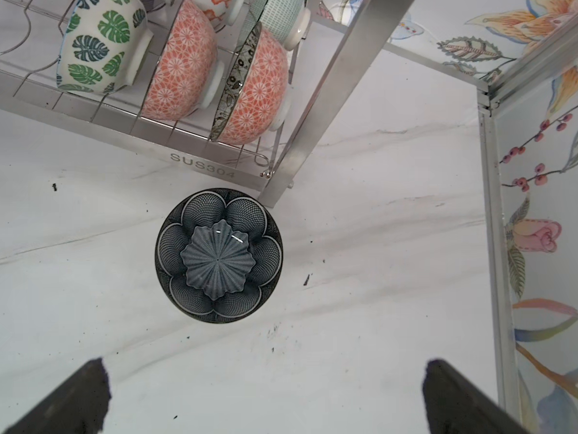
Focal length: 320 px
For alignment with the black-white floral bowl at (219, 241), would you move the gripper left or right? left
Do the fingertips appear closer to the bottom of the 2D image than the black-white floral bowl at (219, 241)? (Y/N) Y
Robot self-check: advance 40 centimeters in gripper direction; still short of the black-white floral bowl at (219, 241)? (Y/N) N
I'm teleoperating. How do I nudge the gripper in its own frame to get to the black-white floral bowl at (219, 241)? left 4.2 centimeters, down 10.7 centimeters and forward 22.0 centimeters
